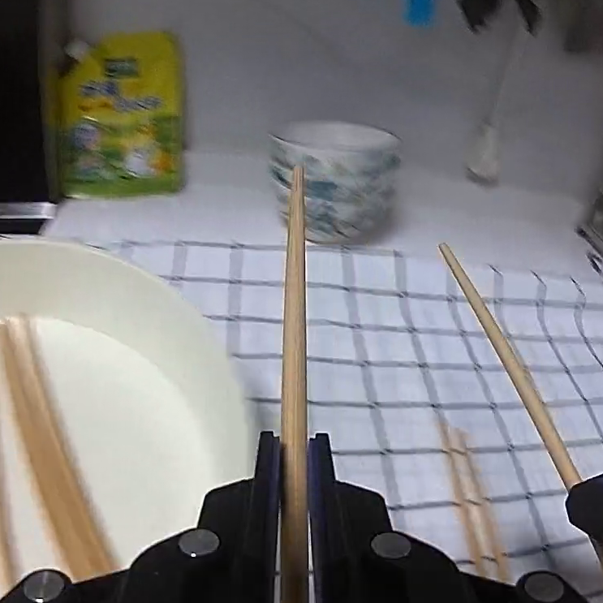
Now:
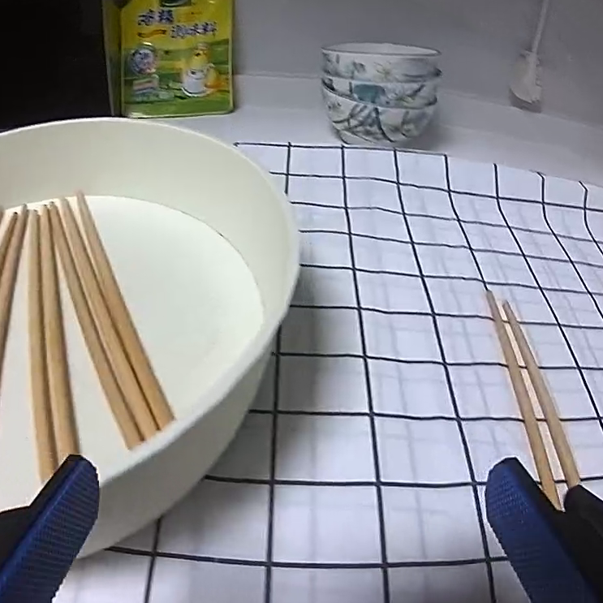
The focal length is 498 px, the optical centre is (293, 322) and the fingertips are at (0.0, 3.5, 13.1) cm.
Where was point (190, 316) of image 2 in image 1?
[140, 473]
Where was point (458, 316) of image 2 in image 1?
[409, 451]
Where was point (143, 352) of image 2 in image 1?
[95, 511]
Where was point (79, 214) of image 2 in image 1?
[23, 342]
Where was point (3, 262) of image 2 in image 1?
out of view
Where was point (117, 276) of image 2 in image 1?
[65, 420]
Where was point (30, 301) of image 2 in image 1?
out of view
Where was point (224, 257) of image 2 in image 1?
[170, 400]
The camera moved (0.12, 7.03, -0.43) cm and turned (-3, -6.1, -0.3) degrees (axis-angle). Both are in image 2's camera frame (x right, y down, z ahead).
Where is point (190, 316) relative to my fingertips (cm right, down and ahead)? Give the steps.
In image 1: (140, 473)
Lens distortion: too large to triangulate
Depth by eye ≈ 25.4 cm
Right of the camera = (x − centre x) × depth ÷ focal length = (190 − 293) × 25.4 ÷ 498 = -5.3 cm
Down from the camera = (y − centre y) × depth ÷ focal length = (316 − 322) × 25.4 ÷ 498 = -0.3 cm
From the fingertips = (right, down, depth) − fingertips = (-5.3, -0.3, 25.4) − (0.0, 3.5, 13.1) = (-5.3, -3.8, 12.3) cm
Between the fingers? no
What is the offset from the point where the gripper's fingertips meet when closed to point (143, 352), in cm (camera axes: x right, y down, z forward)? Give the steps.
In image 1: (95, 511)
Lens distortion: too large to triangulate
Depth by eye ≈ 22.9 cm
Right of the camera ≈ -7.1 cm
Down from the camera ≈ 1.4 cm
From the fingertips = (right, down, depth) − fingertips = (-7.1, 1.4, 22.9) − (0.0, 3.5, 13.1) = (-7.1, -2.1, 9.8) cm
Between the fingers? no
